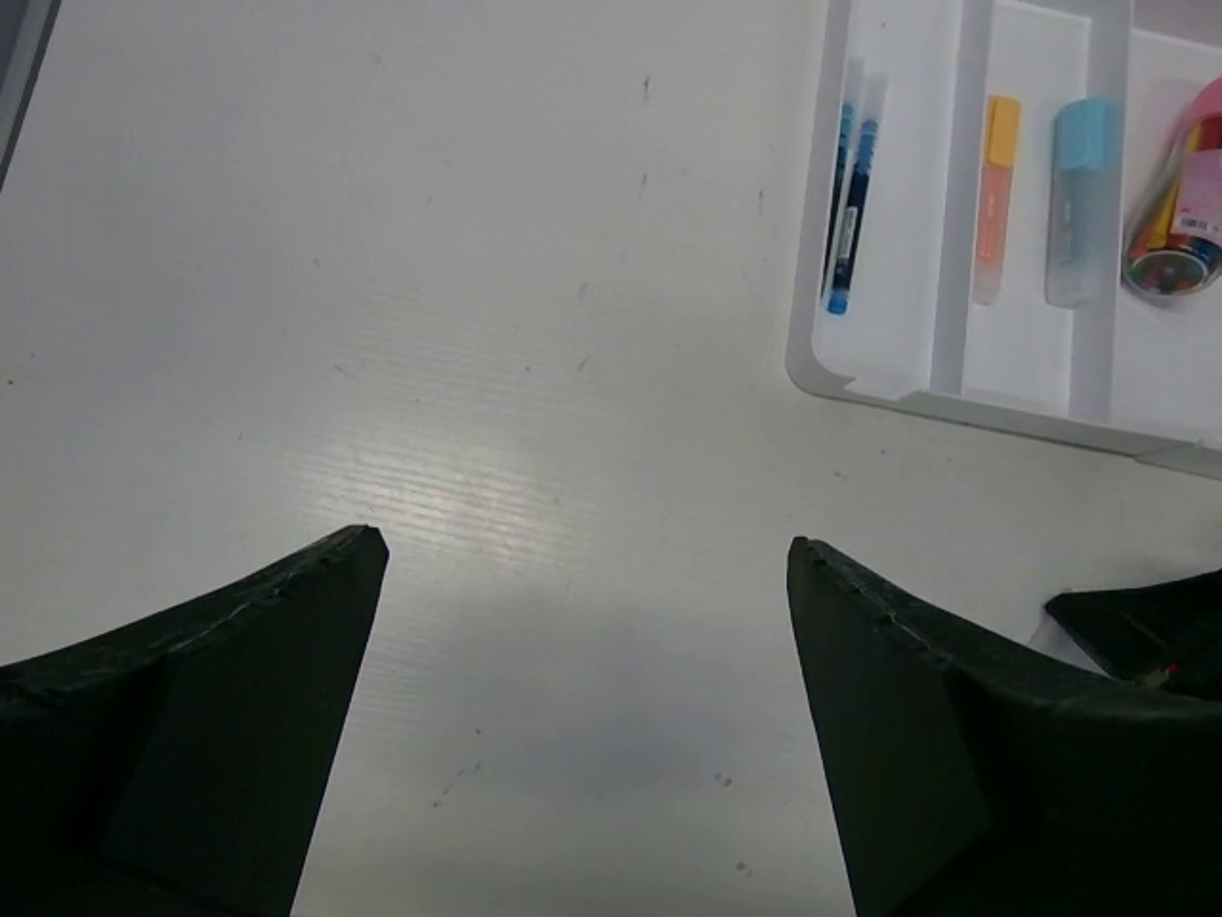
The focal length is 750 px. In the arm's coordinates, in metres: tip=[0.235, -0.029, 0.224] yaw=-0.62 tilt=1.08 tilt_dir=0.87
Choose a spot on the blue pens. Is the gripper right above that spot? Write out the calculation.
Blue pens: pixel (856, 186)
Spot straight below the gripper: (534, 582)
Gap right in the image ≈ 0.165 m
Gap up in the image ≈ 0.213 m
Image right, in the arm's axes = (cos(yaw), sin(yaw)) = (cos(-0.62), sin(-0.62)) = (0.814, -0.581)
Image up, in the arm's axes = (-sin(yaw), cos(yaw)) = (0.581, 0.814)
Move = gap right × image right + gap up × image up = 0.165 × (0.814, -0.581) + 0.213 × (0.581, 0.814) = (0.258, 0.078) m
Goal = tip + move = (0.235, -0.029) + (0.258, 0.078) = (0.493, 0.049) m
Length of the move = √(0.258² + 0.078²) = 0.270 m
Lined up (within 0.02 m)? 0.270 ≥ 0.02, so no
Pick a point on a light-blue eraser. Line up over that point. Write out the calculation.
Light-blue eraser: pixel (1081, 191)
Spot straight below the gripper: (534, 582)
Gap right in the image ≈ 0.291 m
Gap up in the image ≈ 0.215 m
Image right, in the arm's axes = (cos(yaw), sin(yaw)) = (cos(-0.62), sin(-0.62)) = (0.814, -0.581)
Image up, in the arm's axes = (-sin(yaw), cos(yaw)) = (0.581, 0.814)
Move = gap right × image right + gap up × image up = 0.291 × (0.814, -0.581) + 0.215 × (0.581, 0.814) = (0.362, 0.006) m
Goal = tip + move = (0.235, -0.029) + (0.362, 0.006) = (0.597, -0.023) m
Length of the move = √(0.362² + 0.006²) = 0.362 m
Already lined up (within 0.02 m)? 0.362 ≥ 0.02, so no
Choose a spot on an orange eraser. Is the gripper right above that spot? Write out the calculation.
Orange eraser: pixel (997, 191)
Spot straight below the gripper: (534, 582)
Gap right in the image ≈ 0.242 m
Gap up in the image ≈ 0.212 m
Image right, in the arm's axes = (cos(yaw), sin(yaw)) = (cos(-0.62), sin(-0.62)) = (0.814, -0.581)
Image up, in the arm's axes = (-sin(yaw), cos(yaw)) = (0.581, 0.814)
Move = gap right × image right + gap up × image up = 0.242 × (0.814, -0.581) + 0.212 × (0.581, 0.814) = (0.320, 0.032) m
Goal = tip + move = (0.235, -0.029) + (0.320, 0.032) = (0.555, 0.003) m
Length of the move = √(0.320² + 0.032²) = 0.322 m
Lined up (within 0.02 m)? 0.322 ≥ 0.02, so no
